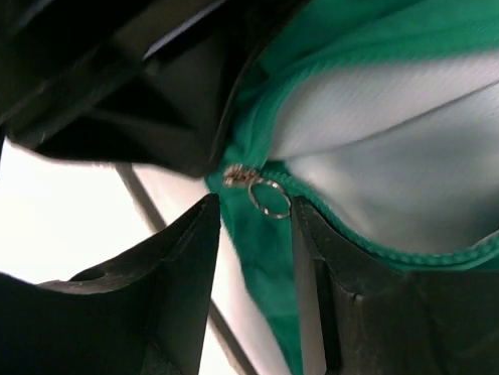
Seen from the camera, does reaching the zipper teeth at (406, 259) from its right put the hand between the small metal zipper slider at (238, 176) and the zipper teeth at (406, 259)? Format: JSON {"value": "no"}
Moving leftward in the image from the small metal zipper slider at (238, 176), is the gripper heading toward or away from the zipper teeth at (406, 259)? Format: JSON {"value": "away from"}
